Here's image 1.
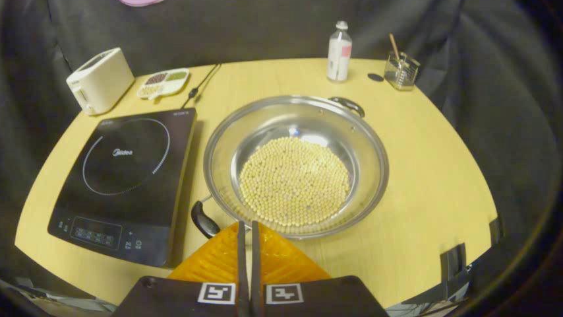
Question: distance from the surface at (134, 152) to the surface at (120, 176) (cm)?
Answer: 6.2 cm.

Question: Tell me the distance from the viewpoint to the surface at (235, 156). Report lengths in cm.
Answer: 36.4 cm.

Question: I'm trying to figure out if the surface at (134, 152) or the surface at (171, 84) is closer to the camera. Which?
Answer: The surface at (134, 152).

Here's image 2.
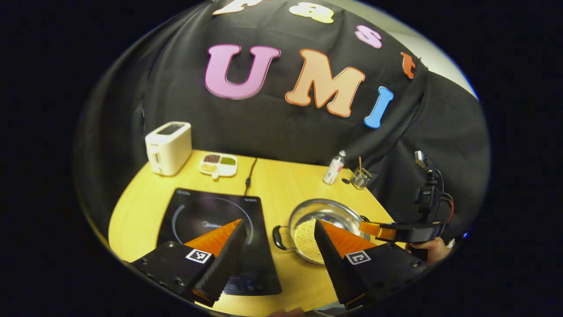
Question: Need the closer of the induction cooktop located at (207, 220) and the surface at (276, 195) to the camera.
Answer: The induction cooktop located at (207, 220).

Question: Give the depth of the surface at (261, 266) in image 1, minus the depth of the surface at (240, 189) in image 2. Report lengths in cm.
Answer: -37.0 cm.

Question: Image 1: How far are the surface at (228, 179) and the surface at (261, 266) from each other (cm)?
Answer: 24.2 cm.

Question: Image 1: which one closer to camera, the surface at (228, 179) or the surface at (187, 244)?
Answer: The surface at (187, 244).

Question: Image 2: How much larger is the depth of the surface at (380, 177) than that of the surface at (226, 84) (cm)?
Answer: 36.2 cm.

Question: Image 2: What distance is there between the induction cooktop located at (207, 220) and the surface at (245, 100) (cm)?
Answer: 51.4 cm.

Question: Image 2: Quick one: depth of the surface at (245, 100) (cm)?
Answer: 52.8 cm.

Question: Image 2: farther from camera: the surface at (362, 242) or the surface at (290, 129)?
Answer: The surface at (290, 129).

